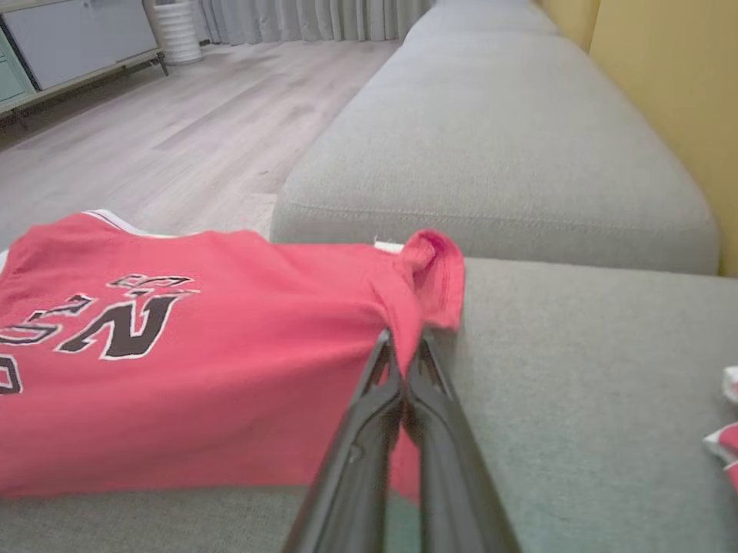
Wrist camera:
If you stretched a string from the jersey at (161, 361) straight to the spot at (55, 177), how long would it be? In millimeters, please.

1712 mm.

If you stretched a string from the spot at (521, 64) straight to the spot at (442, 161), how long would it be? In millimeters, please.

508 mm.

If you stretched a string from the spot at (3, 380) straight to the spot at (217, 47), how long would it be? In millimeters, please.

3728 mm.

If you stretched a string from the spot at (681, 137) straight to the spot at (136, 246), how long would it be? In millimeters, please.

726 mm.

Depth to the jersey at (161, 361), please. In millimeters, please.

185 mm.

The spot at (3, 380) vs the spot at (136, 246): is the first one farther from the camera? (Y/N)

N.

depth of the spot at (217, 47) relative to the spot at (55, 177), how much more
In millimeters, please.

1764 mm.

